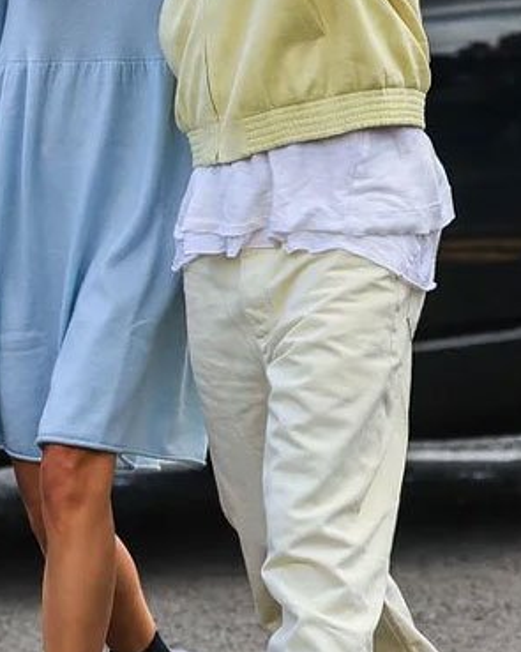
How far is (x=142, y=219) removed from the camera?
893 centimetres

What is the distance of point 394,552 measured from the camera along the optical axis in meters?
13.7

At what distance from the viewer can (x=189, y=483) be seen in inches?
595

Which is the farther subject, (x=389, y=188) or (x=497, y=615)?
(x=497, y=615)

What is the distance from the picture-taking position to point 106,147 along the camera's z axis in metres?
8.95

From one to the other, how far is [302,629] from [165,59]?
3.69ft

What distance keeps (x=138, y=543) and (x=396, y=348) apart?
5364 millimetres

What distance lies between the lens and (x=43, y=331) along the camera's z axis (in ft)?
29.7

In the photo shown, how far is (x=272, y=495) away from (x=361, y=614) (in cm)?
20

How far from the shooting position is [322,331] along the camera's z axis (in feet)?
26.9

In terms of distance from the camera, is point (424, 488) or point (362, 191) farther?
point (424, 488)

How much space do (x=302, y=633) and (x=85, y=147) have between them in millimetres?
1115

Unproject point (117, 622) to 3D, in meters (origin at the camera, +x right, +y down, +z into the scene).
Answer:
(-0.21, 0.44, 9.31)

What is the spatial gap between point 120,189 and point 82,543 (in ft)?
1.73

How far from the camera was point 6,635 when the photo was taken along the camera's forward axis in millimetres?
12048

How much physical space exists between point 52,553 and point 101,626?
12cm

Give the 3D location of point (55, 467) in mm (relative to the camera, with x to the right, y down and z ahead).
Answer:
(-287, 198, 8835)

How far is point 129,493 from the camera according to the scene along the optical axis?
1479 cm

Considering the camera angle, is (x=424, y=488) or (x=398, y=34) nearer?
(x=398, y=34)

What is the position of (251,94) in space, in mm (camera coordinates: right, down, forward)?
(-12, -303, 8240)

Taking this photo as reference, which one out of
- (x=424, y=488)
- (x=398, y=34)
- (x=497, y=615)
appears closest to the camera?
(x=398, y=34)

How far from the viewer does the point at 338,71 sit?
26.9 feet

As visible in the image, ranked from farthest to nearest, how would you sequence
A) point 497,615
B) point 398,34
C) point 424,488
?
point 424,488 → point 497,615 → point 398,34
